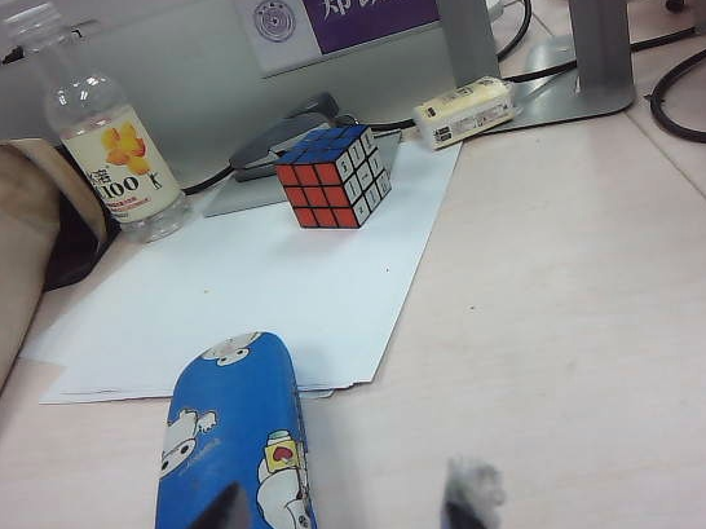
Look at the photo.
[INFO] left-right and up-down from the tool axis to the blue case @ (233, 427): 2.6 in left, then 4.5 in down.
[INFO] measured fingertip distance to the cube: 13.4 in.
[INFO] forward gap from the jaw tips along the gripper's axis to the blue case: 4.6 in.
